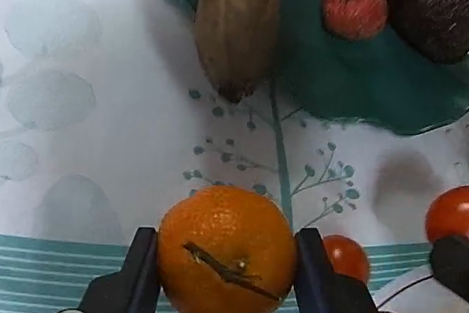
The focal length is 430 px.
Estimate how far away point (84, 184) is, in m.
0.160
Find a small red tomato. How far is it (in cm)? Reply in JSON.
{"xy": [345, 254], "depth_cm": 15.8}
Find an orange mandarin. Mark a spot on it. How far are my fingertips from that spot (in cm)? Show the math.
Where the fingertips would meet: pixel (219, 245), depth ≈ 13.1 cm
Orange mandarin: pixel (226, 257), depth ≈ 10.5 cm
Forward = object depth − fingertip depth = 10.5 − 13.1 = -2.6 cm
Right of the fingertips ≈ 0.2 cm
Down from the fingertips ≈ -0.4 cm
Straight-line distance = √(forward² + right² + down²) = √((-2.6)² + 0.2² + (-0.4)²) = 2.6 cm
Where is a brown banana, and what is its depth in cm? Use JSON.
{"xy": [251, 1], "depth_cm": 14.6}
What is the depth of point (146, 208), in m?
0.164
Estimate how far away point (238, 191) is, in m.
0.117
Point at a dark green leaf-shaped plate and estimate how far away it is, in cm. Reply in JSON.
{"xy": [398, 92], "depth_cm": 21.0}
